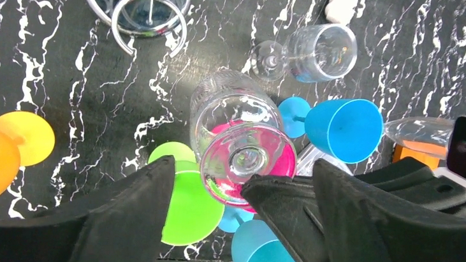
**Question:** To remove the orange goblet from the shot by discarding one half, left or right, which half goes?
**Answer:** left

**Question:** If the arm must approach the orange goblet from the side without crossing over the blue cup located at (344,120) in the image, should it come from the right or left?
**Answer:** left

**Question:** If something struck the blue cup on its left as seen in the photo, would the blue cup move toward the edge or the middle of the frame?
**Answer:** the edge

